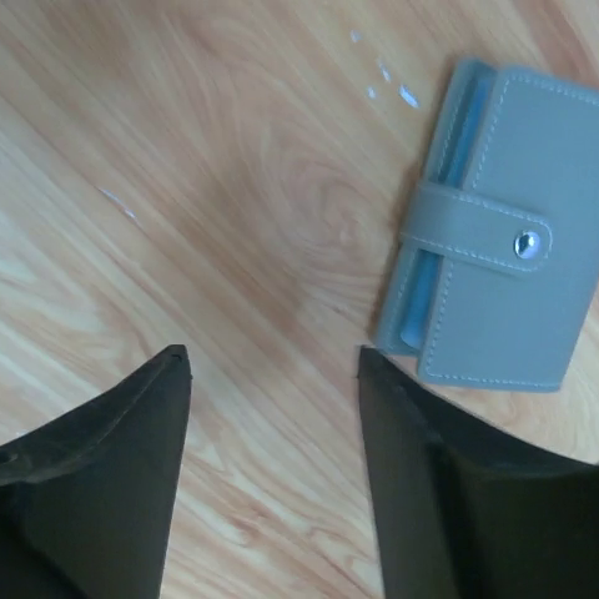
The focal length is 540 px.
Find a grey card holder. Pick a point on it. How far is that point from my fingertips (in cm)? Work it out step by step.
Where the fingertips would meet: pixel (251, 361), depth ≈ 14.9 cm
Grey card holder: pixel (537, 150), depth ≈ 17.1 cm
Ahead = object depth - fingertip depth = 17.1 - 14.9 = 2.2 cm
Right of the fingertips ≈ 9.1 cm
Down from the fingertips ≈ -6.5 cm
Total distance = sqrt(ahead^2 + right^2 + down^2) = sqrt(2.2^2 + 9.1^2 + (-6.5)^2) = 11.4 cm
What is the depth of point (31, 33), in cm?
15.0
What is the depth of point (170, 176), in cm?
16.9
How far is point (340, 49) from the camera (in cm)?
17.0
